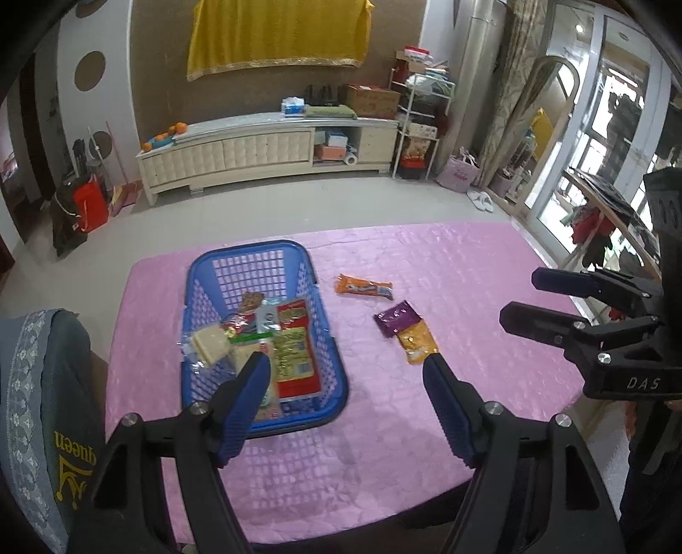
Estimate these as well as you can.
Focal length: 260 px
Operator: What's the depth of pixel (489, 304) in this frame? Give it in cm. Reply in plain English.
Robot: From the lens, pixel (489, 304) is about 52 centimeters away.
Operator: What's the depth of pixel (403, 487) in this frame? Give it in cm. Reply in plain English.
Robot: From the lens, pixel (403, 487) is about 28 centimeters away.
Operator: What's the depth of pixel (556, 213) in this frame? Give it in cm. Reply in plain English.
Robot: From the lens, pixel (556, 213) is about 150 centimeters away.
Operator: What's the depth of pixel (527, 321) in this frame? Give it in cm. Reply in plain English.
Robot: From the lens, pixel (527, 321) is about 11 centimeters away.
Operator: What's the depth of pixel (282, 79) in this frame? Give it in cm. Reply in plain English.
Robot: From the lens, pixel (282, 79) is about 130 centimeters away.
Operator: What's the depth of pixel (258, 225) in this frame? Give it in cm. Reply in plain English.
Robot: From the lens, pixel (258, 225) is about 127 centimeters away.
